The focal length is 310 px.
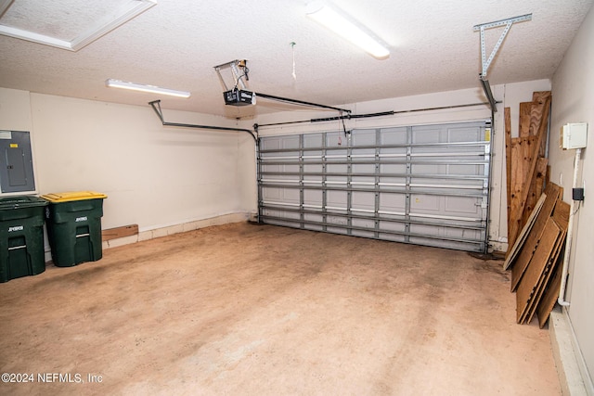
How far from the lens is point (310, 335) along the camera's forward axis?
2.63m

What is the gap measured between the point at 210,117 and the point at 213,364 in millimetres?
5864

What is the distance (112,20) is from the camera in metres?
2.28

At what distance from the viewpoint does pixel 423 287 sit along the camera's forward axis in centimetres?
362

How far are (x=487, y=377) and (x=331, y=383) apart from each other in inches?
42.0

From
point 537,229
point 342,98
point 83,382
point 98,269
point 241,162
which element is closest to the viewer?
point 83,382

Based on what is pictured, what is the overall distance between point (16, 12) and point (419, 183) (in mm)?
5346

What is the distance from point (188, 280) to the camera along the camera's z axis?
3.90 metres

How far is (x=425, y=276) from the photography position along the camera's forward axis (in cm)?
395

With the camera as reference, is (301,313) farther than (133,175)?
No

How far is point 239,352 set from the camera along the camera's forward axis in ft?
7.88

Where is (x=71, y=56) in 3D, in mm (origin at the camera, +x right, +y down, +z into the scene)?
(-2268, -1425, 3090)

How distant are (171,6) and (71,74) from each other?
240 centimetres

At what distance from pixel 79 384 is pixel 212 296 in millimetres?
1461

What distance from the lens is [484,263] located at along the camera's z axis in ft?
14.5

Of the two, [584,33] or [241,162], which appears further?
[241,162]

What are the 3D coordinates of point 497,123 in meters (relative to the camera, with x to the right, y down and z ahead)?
(3.04, -1.13, 4.68)

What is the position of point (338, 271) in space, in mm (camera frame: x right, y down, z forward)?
(561, 996, 4184)

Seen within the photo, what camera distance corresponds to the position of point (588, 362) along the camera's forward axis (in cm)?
178

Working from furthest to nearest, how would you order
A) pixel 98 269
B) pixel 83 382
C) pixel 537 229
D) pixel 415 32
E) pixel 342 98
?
1. pixel 342 98
2. pixel 98 269
3. pixel 537 229
4. pixel 415 32
5. pixel 83 382

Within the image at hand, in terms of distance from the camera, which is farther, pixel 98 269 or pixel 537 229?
pixel 98 269

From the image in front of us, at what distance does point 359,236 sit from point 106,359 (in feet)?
15.2

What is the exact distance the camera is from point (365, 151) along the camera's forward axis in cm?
592
